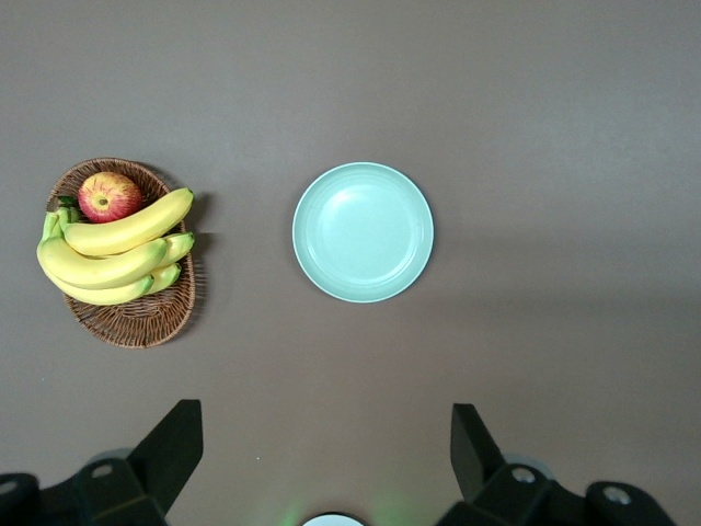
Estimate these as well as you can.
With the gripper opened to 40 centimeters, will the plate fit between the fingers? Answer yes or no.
Yes.

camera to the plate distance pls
61.3 centimeters.

